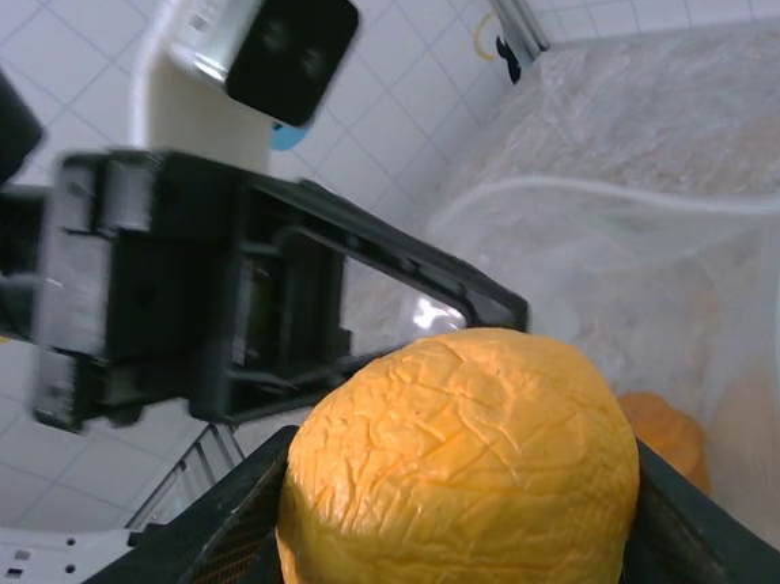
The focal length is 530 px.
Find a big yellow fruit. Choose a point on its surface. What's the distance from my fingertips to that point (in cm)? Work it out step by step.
Where the fingertips would meet: at (451, 453), depth ≈ 9.5 cm
Big yellow fruit: at (472, 461), depth ≈ 6.8 cm
Ahead = object depth - fingertip depth = 6.8 - 9.5 = -2.7 cm
Right of the fingertips ≈ 0.2 cm
Down from the fingertips ≈ -0.9 cm
Total distance = sqrt(ahead^2 + right^2 + down^2) = sqrt((-2.7)^2 + 0.2^2 + (-0.9)^2) = 2.9 cm
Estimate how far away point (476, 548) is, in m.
0.064
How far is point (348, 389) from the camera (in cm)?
8.3
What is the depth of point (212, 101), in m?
0.152
